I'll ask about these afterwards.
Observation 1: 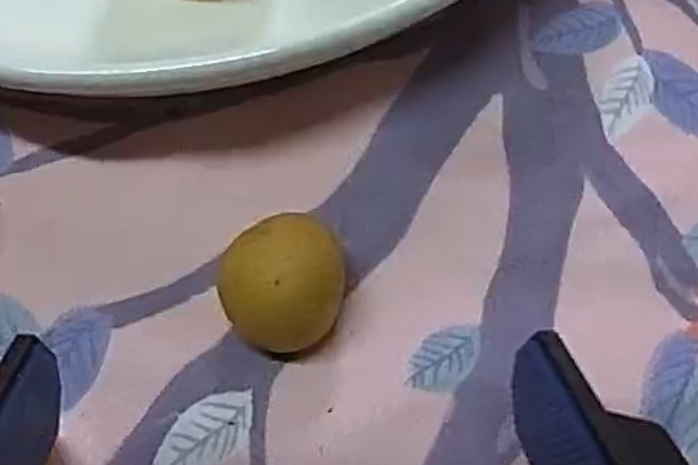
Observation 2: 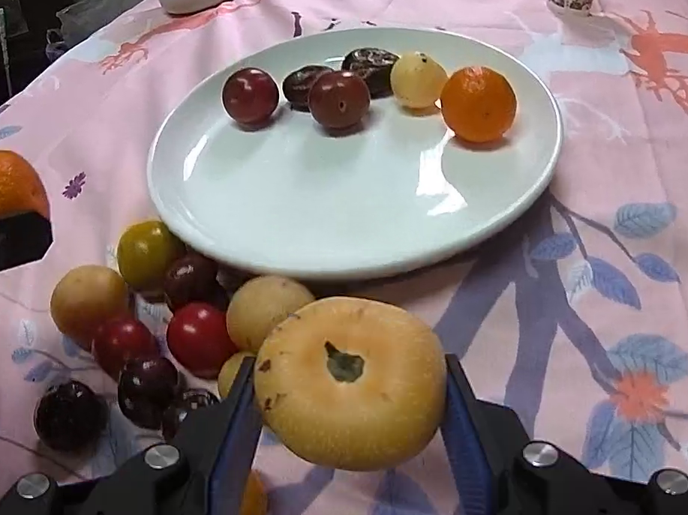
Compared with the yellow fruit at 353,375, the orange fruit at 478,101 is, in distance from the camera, farther.
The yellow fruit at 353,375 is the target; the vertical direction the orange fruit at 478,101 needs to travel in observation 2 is down.
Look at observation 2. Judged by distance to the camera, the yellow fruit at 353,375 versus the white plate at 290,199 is closer.
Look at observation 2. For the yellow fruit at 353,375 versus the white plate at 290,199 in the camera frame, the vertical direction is down.
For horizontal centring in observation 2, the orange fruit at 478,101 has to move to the left.
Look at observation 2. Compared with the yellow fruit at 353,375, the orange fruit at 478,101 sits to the right in the photo.
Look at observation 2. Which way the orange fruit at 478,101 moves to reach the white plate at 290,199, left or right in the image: left.
